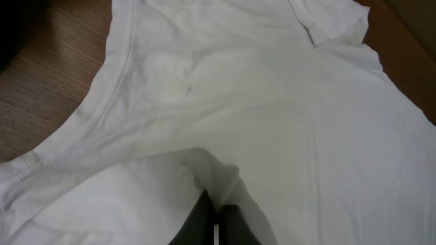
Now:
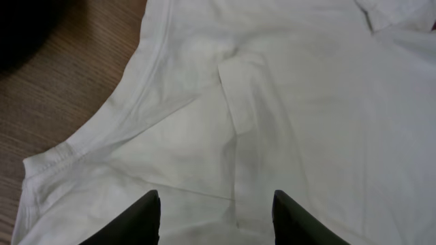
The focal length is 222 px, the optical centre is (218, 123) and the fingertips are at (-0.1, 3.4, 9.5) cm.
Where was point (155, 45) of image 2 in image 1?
[120, 61]
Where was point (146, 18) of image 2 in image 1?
[111, 37]
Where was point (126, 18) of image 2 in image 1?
[92, 37]
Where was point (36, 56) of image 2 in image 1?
[3, 74]
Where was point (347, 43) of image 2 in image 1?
[293, 56]
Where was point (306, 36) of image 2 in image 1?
[257, 51]
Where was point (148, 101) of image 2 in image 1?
[115, 110]
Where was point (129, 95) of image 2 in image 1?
[96, 106]
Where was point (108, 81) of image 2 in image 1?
[76, 95]
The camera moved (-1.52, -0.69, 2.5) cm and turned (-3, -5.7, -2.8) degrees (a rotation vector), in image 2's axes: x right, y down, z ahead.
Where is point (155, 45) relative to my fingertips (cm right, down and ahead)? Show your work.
Match in image 1: (120, 61)
Lens distortion: small
Without the rotation = (120, 61) rotated by (3, 5.7, 2.8) degrees = (147, 47)
Disparity in x = 147 - 155 = -8 px, too small to triangulate
Depth ≈ 18.7 cm
Right of the camera = (x - centre x) × depth / focal length = (155 - 218) × 18.7 / 222 = -5.3 cm
Down from the camera = (y - centre y) × depth / focal length = (45 - 123) × 18.7 / 222 = -6.6 cm
Offset = (right, down, depth) - fingertips = (-5.3, -6.6, 18.7) - (-0.1, 3.4, 9.5) = (-5.2, -10.0, 9.2) cm
Is that point where the fingertips would close? no
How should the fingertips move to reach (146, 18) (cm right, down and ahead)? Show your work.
Match in image 1: (111, 37)
Lens distortion: small
Without the rotation = (111, 37) rotated by (3, 5.7, 2.8) degrees = (139, 23)
Disparity in x = 139 - 146 = -7 px, too small to triangulate
Depth ≈ 18.5 cm
Right of the camera ≈ -6.0 cm
Down from the camera ≈ -8.9 cm
Offset = (right, down, depth) - fingertips = (-6.0, -8.9, 18.5) - (-0.1, 3.4, 9.5) = (-5.9, -12.3, 9.0) cm
Is that point where the fingertips would close? no
